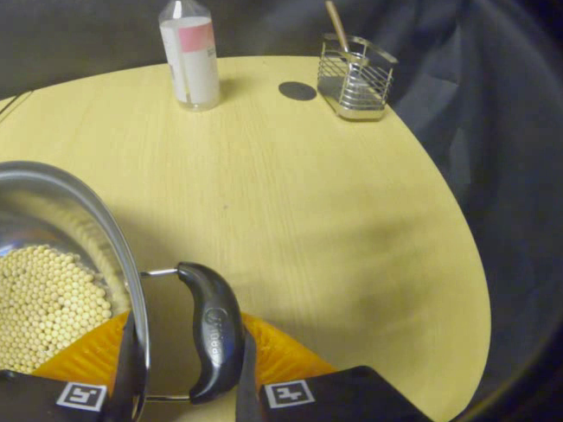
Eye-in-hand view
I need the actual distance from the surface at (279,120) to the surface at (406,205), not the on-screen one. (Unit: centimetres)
18.9 cm.
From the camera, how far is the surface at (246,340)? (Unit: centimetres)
11.0 cm.
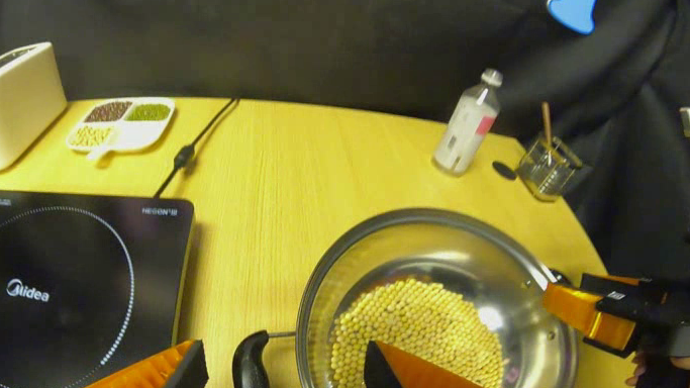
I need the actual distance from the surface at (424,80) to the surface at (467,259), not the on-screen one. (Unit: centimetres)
38.5 cm.
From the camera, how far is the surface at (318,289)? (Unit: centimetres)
20.8 cm.
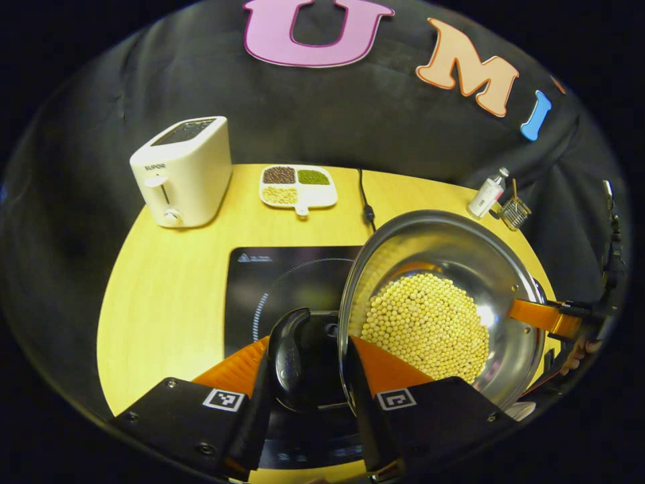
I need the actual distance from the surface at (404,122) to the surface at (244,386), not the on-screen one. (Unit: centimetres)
57.1 cm.
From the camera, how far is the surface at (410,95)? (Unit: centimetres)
34.3 cm.
